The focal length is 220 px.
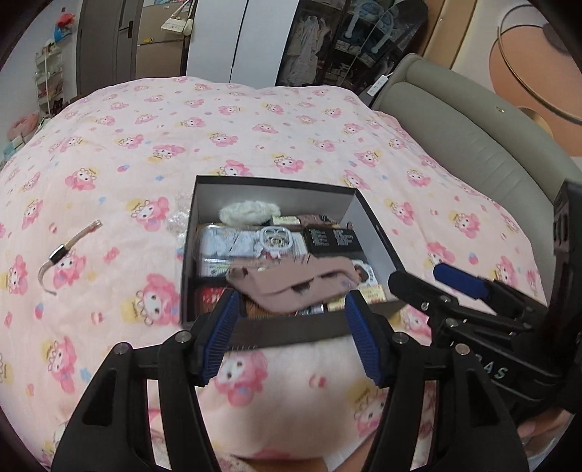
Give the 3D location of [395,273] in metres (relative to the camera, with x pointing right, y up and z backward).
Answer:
(0.072, -0.025, -0.139)

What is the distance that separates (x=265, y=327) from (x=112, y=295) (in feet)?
0.800

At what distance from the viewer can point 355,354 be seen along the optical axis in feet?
0.914

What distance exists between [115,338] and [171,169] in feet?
1.238

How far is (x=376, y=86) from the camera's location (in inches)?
44.03

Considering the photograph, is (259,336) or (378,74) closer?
(259,336)

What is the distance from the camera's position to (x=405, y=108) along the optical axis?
3.190ft

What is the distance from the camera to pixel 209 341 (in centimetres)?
7.5

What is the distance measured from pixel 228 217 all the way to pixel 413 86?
4.430 ft

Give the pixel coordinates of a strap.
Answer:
(58,253)

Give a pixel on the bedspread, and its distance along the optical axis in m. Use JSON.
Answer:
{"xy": [255, 127], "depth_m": 0.669}

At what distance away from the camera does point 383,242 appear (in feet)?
1.126

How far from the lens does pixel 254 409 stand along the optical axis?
20.6 centimetres

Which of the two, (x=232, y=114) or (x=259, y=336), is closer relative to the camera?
(x=259, y=336)

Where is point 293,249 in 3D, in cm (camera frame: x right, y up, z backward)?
(0.6, -2.0, -35.9)

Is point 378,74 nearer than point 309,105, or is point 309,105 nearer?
point 309,105

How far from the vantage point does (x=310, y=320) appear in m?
0.227

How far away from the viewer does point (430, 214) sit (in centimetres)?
51.7

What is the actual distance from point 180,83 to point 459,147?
4.283ft
